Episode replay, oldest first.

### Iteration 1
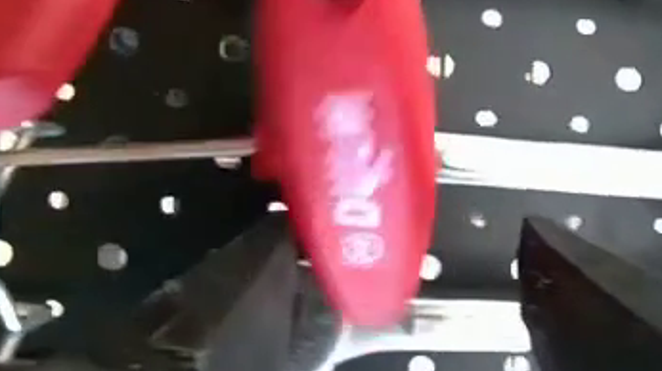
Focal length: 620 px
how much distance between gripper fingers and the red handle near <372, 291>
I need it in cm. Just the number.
1.1

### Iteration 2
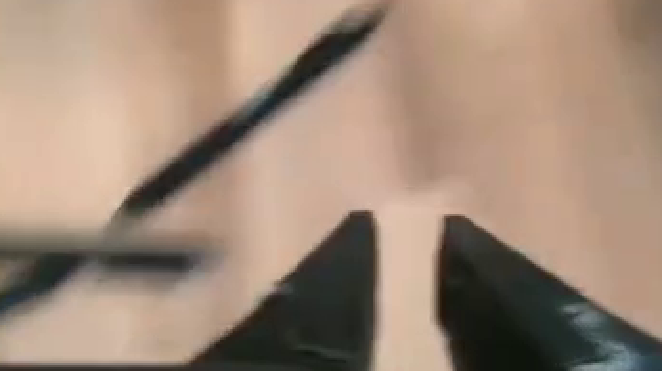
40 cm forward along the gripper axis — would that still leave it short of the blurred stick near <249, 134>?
no
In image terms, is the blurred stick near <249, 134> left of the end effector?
yes
